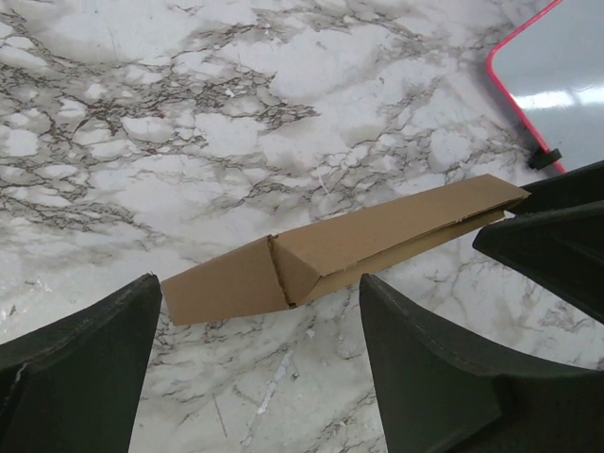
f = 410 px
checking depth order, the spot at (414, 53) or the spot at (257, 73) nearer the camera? The spot at (257, 73).
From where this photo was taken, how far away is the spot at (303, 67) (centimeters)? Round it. Roughly 41 cm.
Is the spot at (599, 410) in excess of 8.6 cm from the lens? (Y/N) N.
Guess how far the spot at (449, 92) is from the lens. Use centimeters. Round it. Roughly 51 cm.
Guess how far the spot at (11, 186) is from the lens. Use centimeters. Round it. Roughly 27 cm.
